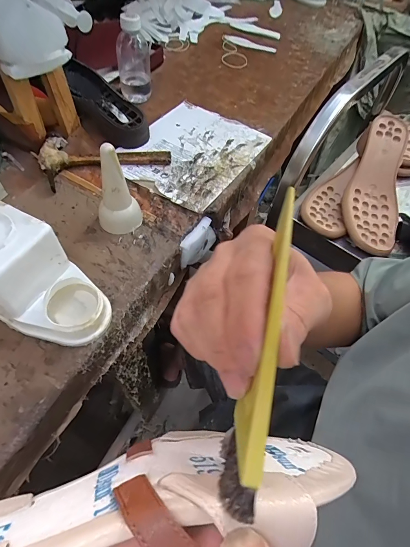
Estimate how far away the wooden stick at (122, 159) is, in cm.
59.3
